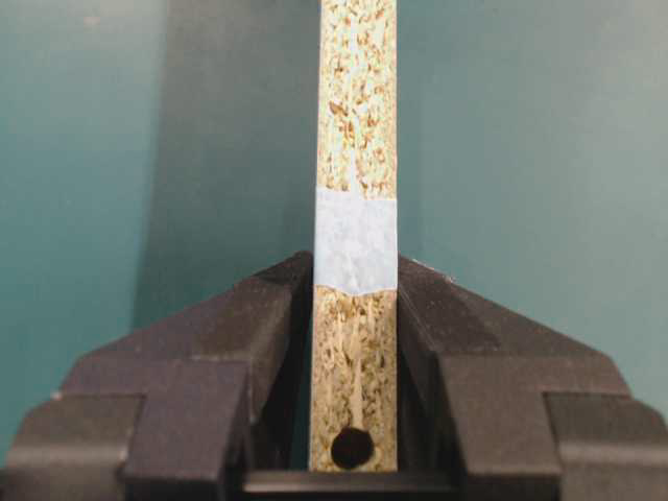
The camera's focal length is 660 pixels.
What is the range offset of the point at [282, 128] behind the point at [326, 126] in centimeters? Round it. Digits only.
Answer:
3
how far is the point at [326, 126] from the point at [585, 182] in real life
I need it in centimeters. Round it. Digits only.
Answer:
8
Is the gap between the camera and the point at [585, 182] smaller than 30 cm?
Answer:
yes
